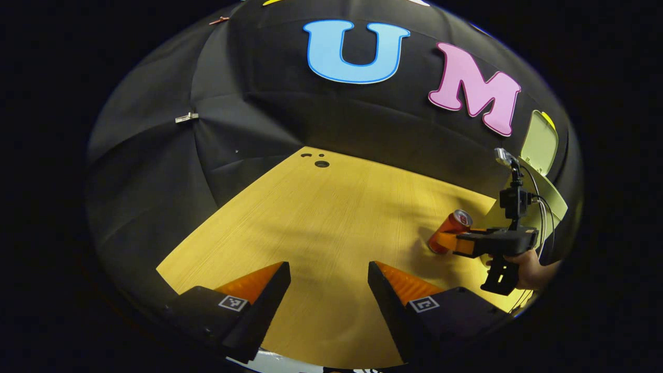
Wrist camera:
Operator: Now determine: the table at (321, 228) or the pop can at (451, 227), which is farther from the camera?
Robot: table
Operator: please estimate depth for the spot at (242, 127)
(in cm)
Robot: 62.8
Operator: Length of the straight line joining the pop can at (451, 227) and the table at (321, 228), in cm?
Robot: 28.6
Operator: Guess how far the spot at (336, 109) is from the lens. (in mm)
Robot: 560
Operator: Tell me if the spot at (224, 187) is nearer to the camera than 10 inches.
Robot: No
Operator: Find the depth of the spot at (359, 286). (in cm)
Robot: 25.0
